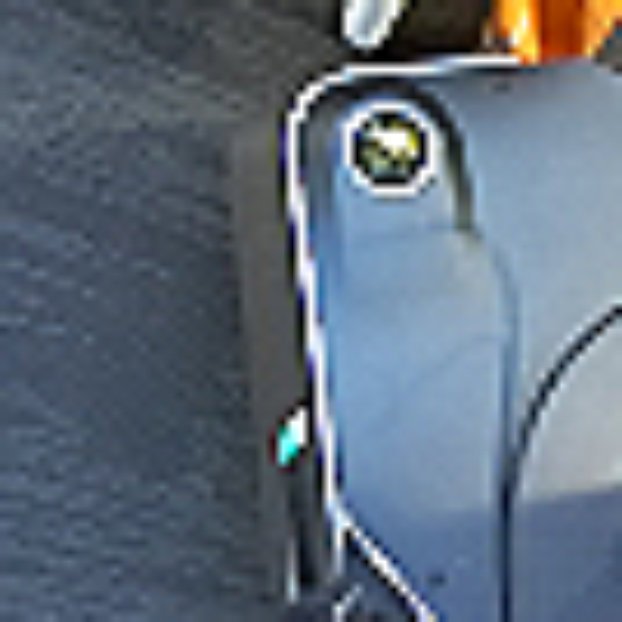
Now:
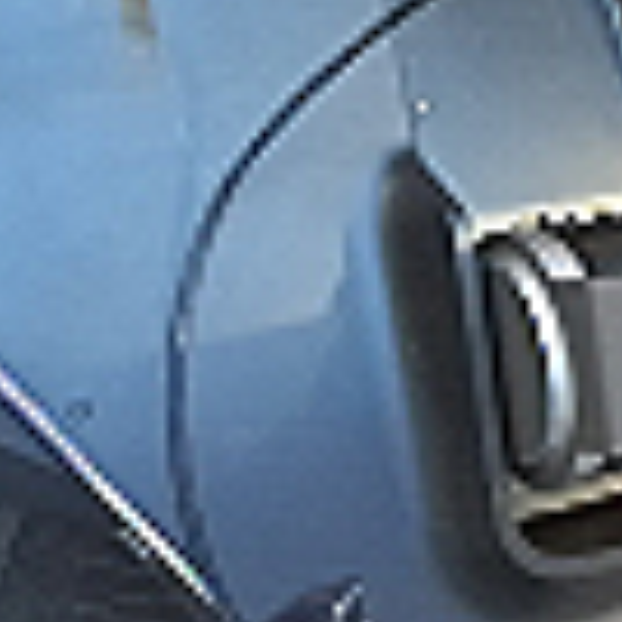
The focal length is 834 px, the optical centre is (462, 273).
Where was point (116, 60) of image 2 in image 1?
[456, 273]
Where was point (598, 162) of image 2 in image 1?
out of view
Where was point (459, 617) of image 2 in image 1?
out of view
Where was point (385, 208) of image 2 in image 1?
out of view
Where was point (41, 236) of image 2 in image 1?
[404, 428]
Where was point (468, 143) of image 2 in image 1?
out of view
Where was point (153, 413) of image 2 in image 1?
[490, 581]
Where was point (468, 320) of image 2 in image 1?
out of view
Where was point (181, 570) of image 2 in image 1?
out of view
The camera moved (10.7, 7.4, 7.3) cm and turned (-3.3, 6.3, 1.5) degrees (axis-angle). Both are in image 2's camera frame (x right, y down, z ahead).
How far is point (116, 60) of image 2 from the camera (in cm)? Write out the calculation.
Same point in image 1: (456, 273)
Lens distortion: small
Corrected for the turn = (456, 273) rotated by (3.3, -6.3, -1.5) degrees = (363, 226)
Disparity in x = 363 − 116 = 247 px
Pixels from centre = 363 − 462 = -99 px
Depth = (focal length × move right − pixels from centre × move ahead) ÷ disparity = (834 × 10.7 − (-99) × 7.3) ÷ 247 = (8923.8 − (-722.7)) ÷ 247 = 9646.5 ÷ 247 = 39.1 cm
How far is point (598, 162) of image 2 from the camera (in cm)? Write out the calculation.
Same point in image 1: out of view, so can't triangulate
Depth by eye ≈ 52.4 cm
